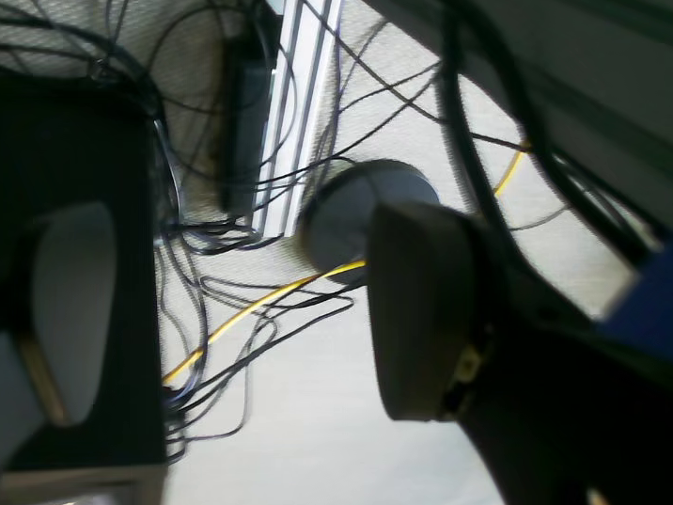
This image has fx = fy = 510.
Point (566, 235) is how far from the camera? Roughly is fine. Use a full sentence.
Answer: The estimated depth of point (566, 235) from the camera is 39 inches.
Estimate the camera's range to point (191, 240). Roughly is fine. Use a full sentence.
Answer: Point (191, 240) is at a depth of 27 inches.
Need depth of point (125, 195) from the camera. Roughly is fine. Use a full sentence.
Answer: From the look of it, point (125, 195) is 16 inches from the camera.
